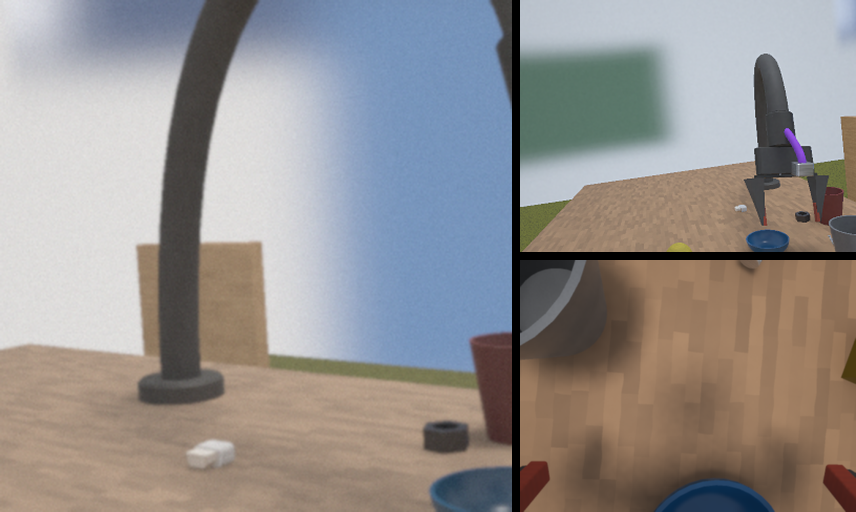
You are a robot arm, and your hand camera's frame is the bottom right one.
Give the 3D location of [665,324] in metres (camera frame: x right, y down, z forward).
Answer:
(-0.015, -0.042, 0.176)

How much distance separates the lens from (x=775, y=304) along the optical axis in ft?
0.607

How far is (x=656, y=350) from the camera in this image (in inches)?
6.89

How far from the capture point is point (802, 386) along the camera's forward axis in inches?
7.41

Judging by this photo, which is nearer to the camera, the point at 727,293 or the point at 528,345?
the point at 528,345

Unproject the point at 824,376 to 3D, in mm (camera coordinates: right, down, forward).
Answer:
(101, -7, 190)

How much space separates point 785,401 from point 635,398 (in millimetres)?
107

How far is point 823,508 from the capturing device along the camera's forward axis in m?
0.192

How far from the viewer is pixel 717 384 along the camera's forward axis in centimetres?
18.1

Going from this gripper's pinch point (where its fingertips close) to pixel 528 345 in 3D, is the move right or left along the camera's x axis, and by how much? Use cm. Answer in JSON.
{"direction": "left", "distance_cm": 4.9}

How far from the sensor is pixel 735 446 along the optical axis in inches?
7.19

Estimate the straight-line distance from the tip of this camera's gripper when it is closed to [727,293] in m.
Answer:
0.132

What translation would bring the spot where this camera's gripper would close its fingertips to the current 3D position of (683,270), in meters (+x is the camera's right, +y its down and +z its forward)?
(-0.003, -0.111, 0.080)

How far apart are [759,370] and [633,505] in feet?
0.420

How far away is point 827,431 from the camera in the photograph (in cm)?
19.1

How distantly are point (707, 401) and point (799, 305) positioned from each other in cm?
9.8

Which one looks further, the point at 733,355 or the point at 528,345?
the point at 733,355

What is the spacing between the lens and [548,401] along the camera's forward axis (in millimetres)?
167

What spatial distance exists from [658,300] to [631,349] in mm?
38

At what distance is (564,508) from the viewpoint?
0.554ft

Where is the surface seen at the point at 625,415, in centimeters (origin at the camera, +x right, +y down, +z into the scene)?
(-4.2, 2.0, 17.3)

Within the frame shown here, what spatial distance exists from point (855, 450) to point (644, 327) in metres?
0.180

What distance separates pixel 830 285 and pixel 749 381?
94mm
